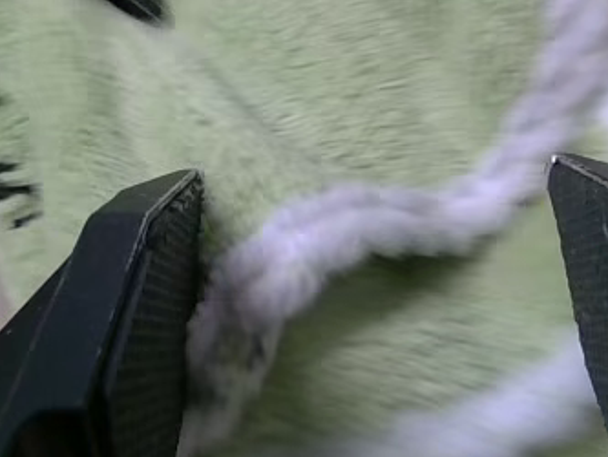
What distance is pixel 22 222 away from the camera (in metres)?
0.122

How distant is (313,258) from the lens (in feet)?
0.284

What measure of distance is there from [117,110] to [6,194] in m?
0.026

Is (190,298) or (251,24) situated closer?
(190,298)

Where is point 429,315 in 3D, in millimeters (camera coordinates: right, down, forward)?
(17, 11, 98)

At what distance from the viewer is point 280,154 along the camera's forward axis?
0.103 meters

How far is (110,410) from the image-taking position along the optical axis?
0.064 meters

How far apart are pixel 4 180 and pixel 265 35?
51mm

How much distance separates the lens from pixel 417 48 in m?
0.117

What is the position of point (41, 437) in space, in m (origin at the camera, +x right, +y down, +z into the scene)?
(-0.022, 0.017, 0.062)

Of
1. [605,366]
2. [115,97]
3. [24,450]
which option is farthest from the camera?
[115,97]

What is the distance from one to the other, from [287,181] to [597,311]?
4.2 centimetres

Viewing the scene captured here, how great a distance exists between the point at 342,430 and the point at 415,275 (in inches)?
0.90

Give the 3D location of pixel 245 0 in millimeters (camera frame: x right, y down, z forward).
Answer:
(-11, -41, 127)

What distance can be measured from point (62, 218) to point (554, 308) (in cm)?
7.5

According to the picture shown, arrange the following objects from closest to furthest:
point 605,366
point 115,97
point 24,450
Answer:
1. point 24,450
2. point 605,366
3. point 115,97

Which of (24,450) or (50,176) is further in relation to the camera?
(50,176)

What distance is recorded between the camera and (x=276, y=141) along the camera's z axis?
106 mm

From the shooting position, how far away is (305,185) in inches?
3.76

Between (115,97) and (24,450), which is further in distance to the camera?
(115,97)

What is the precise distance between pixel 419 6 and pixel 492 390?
2.54 inches

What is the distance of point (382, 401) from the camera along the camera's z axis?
0.303 feet

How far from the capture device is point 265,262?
0.087 m
